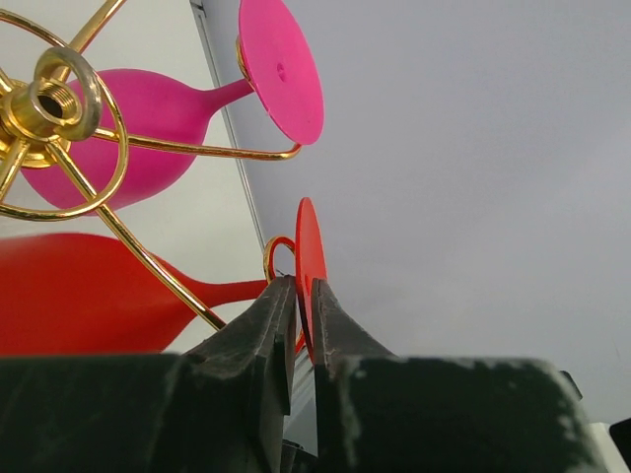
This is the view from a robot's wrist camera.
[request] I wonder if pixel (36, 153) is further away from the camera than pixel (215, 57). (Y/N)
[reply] N
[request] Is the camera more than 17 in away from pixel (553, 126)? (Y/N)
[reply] Y
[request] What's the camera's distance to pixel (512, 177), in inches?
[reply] 22.9 in
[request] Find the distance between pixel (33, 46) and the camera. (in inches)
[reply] 16.3 in
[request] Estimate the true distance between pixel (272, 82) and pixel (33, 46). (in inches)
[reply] 15.7 in
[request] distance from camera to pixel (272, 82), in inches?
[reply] 7.0 in
